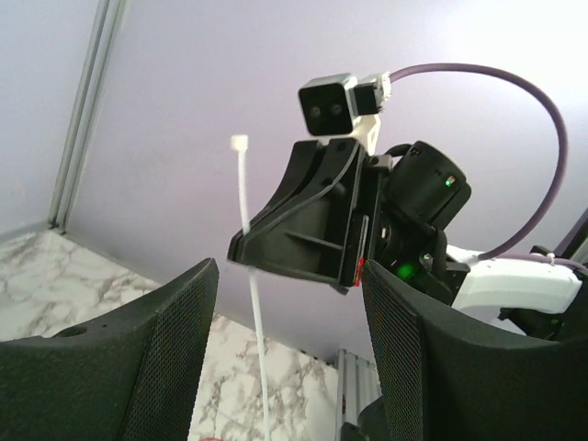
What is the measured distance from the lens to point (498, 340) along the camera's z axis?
0.07 m

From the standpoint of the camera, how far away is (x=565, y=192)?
66.5cm

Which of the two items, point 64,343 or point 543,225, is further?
point 543,225

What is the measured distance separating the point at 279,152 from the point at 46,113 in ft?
1.53

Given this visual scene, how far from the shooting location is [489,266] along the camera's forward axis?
0.37m

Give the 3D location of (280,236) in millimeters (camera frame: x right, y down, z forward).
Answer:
(-8, 9, 210)

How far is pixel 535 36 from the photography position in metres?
0.61

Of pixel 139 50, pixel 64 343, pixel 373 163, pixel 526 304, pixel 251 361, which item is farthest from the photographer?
pixel 139 50

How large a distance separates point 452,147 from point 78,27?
0.75m

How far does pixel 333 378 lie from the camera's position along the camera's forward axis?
2.409 ft

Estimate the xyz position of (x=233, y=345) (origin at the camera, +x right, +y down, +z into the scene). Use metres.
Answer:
(-0.116, 0.240, 0.695)

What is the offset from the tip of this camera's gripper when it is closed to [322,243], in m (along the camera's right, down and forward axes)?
(0.024, -0.004, 0.082)

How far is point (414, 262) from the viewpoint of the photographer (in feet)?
1.07

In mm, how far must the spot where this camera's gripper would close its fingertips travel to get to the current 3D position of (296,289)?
687

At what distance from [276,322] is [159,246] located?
325mm

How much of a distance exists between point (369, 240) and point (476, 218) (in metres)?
0.55

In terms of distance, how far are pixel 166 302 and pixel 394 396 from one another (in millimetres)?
70

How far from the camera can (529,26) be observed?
1.979ft

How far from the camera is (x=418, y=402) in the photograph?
0.275 ft

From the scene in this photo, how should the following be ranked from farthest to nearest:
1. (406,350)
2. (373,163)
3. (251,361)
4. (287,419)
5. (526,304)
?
1. (251,361)
2. (287,419)
3. (526,304)
4. (373,163)
5. (406,350)

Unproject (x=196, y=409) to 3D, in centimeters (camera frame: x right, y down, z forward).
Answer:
(-14.7, 28.2, 53.6)

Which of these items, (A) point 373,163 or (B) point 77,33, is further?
(B) point 77,33

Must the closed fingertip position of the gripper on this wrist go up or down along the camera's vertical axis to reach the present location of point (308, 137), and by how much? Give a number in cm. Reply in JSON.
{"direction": "up", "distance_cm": 18.6}

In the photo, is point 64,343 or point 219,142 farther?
point 219,142

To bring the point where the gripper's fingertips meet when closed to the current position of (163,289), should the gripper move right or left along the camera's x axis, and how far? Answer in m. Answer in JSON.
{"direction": "left", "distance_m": 0.033}

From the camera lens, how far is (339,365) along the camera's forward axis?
784 millimetres

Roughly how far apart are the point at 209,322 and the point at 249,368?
1.867ft
